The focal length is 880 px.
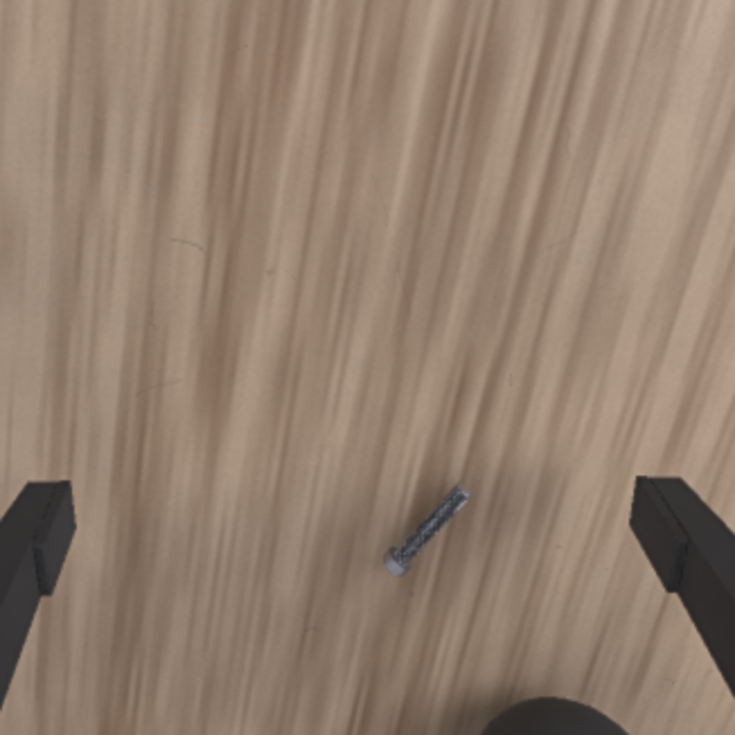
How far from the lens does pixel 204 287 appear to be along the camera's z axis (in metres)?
0.169

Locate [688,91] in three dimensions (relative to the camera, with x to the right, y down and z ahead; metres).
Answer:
(0.058, -0.050, 0.162)

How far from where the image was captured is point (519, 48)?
0.155m

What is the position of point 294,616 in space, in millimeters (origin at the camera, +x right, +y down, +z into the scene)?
(-17, 57, 209)

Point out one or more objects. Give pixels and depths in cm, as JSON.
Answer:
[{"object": "bolt", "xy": [424, 530], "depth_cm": 19.6}]

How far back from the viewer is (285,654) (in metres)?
0.214

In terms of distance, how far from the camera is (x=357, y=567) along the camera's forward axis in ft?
0.669

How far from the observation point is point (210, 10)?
146 mm

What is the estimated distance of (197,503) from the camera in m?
0.192

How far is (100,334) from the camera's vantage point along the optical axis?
172 mm

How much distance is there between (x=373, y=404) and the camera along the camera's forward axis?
18.5 cm
